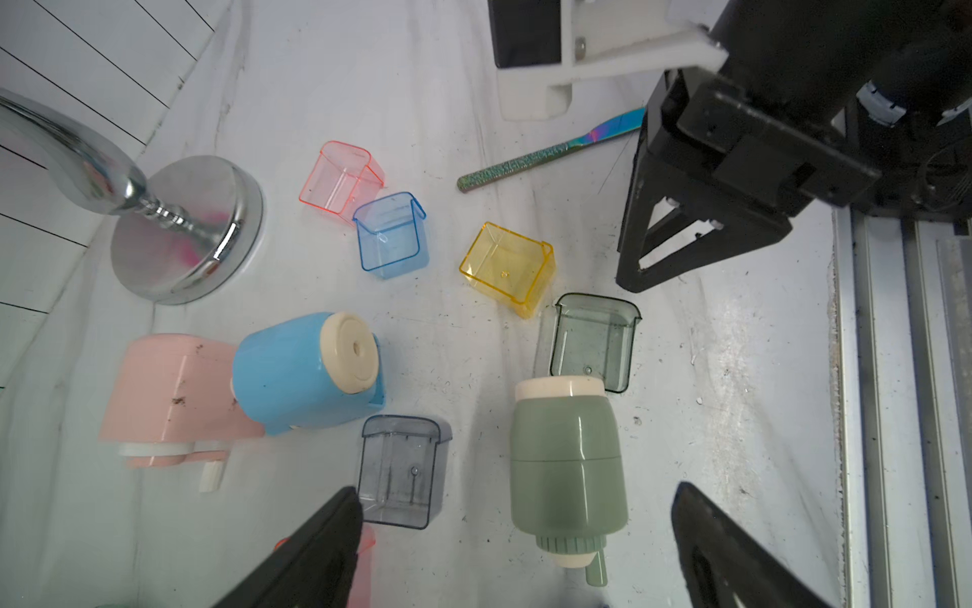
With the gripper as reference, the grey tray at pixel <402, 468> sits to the left.
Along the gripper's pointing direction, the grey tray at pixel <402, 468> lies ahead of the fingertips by 10.5 cm.
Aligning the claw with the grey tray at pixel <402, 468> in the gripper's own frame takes 7.1 cm left and 11.8 cm down.
